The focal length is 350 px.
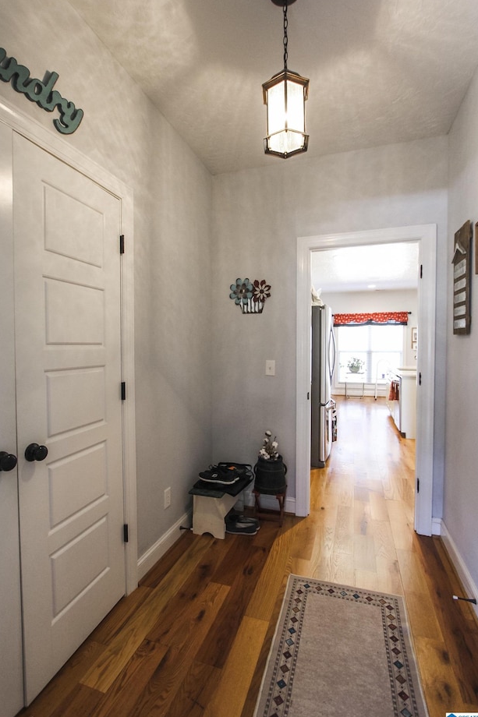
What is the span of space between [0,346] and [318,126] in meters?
2.25

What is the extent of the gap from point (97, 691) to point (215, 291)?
2.42m

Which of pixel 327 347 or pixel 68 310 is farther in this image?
pixel 327 347

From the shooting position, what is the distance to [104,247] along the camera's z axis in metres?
1.64

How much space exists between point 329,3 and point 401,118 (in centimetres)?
99

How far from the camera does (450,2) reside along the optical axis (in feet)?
4.56

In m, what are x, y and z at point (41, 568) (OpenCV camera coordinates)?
(-0.75, 0.80, 1.32)

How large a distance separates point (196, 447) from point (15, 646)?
1.53 meters

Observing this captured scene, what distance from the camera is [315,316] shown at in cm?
371

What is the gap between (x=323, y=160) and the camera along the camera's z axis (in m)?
2.58

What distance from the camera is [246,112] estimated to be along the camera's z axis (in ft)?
6.80

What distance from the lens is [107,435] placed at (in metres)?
1.69

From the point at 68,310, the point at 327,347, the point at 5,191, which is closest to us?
the point at 5,191

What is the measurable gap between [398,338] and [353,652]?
326 inches

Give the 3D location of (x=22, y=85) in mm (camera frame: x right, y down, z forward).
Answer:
(-761, -960, 1189)

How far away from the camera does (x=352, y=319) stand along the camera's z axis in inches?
350

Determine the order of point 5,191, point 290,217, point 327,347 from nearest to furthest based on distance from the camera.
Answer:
point 5,191
point 290,217
point 327,347

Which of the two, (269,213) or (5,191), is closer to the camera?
(5,191)

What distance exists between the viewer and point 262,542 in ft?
7.66

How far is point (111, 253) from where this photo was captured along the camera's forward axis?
169cm

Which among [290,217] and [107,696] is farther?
[290,217]

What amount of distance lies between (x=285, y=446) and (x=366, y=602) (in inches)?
44.7

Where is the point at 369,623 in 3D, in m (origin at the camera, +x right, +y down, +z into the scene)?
(0.62, 1.26, 1.66)
